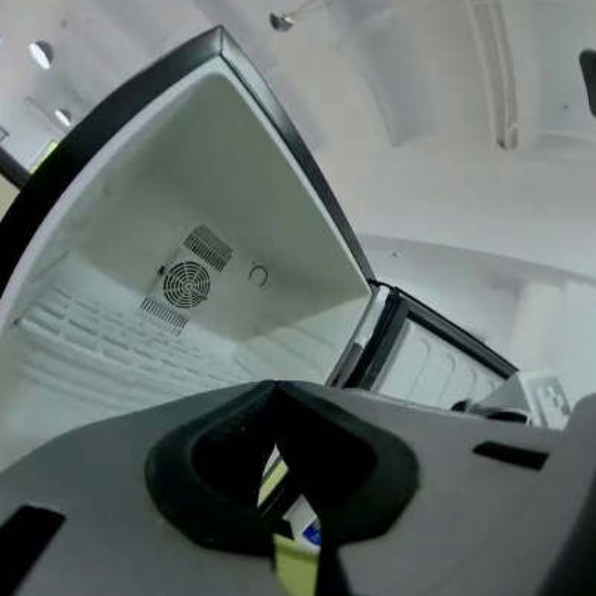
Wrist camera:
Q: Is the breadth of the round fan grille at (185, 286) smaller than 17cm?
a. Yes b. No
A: a. Yes
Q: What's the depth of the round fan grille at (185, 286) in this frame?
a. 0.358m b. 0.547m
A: a. 0.358m
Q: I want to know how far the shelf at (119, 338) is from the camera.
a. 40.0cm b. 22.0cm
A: b. 22.0cm
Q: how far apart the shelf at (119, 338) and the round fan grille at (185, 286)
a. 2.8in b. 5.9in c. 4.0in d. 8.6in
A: b. 5.9in
